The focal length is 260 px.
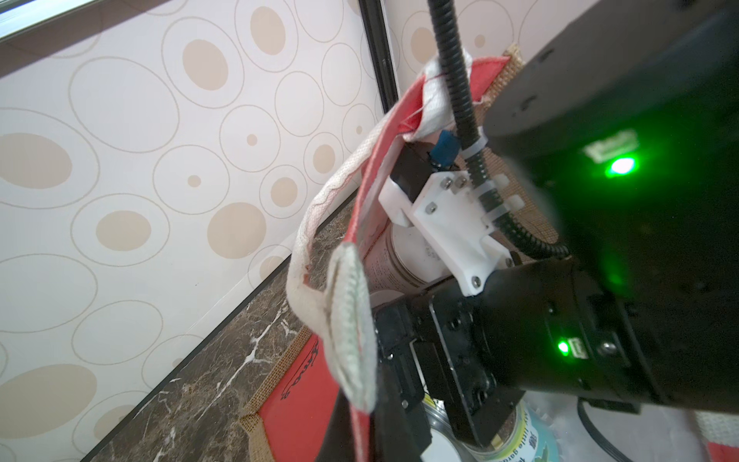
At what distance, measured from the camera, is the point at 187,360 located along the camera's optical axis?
1.546 feet

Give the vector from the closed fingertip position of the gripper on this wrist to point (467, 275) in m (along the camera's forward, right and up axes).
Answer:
(0.036, 0.051, 0.029)

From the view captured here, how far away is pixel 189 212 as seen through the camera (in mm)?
420

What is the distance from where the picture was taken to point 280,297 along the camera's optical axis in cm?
47.8

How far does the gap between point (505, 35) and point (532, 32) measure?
3.8 centimetres

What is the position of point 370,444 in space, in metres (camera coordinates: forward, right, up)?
(0.063, 0.001, -0.049)

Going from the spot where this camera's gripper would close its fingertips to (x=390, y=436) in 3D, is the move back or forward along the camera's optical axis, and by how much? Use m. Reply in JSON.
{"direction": "back", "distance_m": 0.033}

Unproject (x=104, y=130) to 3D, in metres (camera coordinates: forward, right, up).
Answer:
(0.322, -0.328, 0.117)

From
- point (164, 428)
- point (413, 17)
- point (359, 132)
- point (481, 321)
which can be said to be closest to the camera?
point (481, 321)

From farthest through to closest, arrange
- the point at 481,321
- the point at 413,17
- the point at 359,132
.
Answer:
the point at 359,132 > the point at 413,17 > the point at 481,321

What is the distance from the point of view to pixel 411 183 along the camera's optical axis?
15.6 centimetres

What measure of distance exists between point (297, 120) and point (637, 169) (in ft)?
1.696

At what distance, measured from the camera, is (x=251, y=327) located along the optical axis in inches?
17.87

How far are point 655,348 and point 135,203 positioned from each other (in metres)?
0.514

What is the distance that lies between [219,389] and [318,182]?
39.3 centimetres

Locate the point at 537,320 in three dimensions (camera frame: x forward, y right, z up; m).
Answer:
(0.106, 0.070, -0.035)

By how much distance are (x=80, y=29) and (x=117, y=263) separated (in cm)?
27.2

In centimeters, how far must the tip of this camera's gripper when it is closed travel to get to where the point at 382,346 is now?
2.7

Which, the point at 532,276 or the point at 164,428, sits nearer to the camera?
the point at 532,276

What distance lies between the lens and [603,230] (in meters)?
0.060

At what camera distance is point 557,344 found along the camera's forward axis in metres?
0.100

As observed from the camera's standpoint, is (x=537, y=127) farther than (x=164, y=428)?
No

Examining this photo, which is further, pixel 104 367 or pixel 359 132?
pixel 359 132

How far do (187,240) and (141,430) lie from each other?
276mm

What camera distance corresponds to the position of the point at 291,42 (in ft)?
1.439

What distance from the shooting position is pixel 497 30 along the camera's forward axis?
40.2 centimetres

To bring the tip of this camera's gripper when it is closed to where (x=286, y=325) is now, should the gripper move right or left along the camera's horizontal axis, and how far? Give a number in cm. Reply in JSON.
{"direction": "left", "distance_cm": 13.4}
